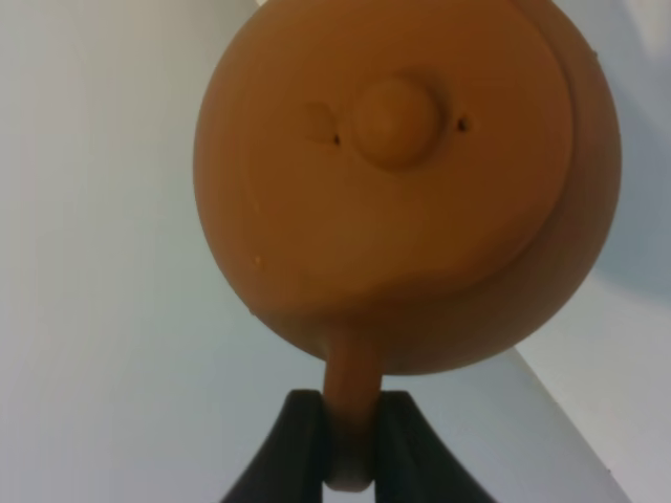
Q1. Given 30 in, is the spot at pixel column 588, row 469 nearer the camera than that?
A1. yes

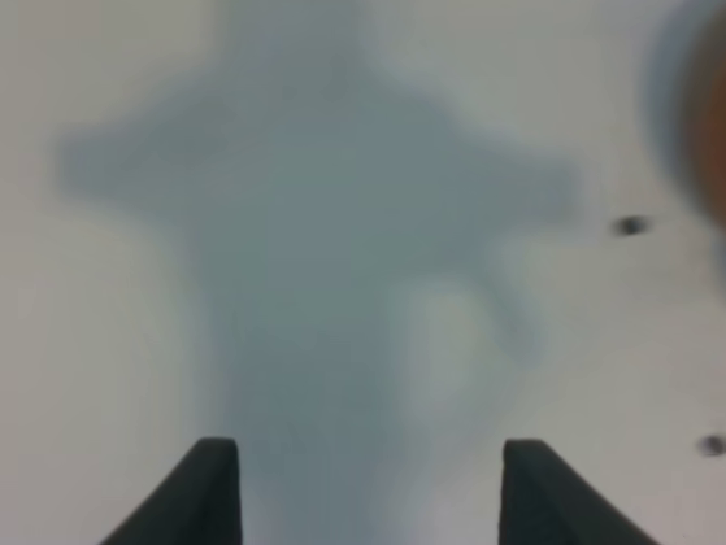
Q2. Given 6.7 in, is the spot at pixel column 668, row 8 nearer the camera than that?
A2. no

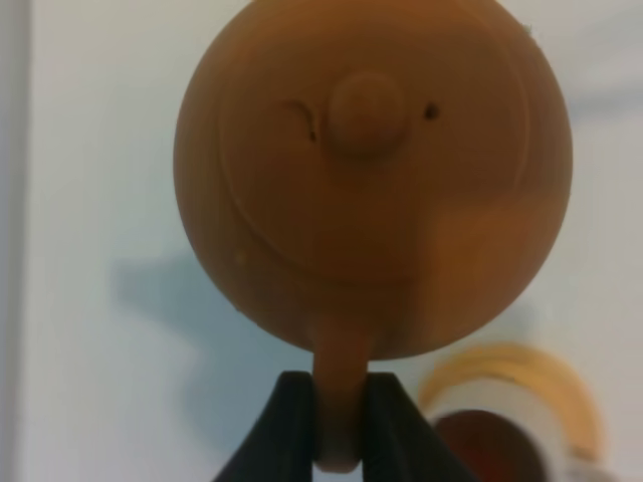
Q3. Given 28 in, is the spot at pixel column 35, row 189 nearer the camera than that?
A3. yes

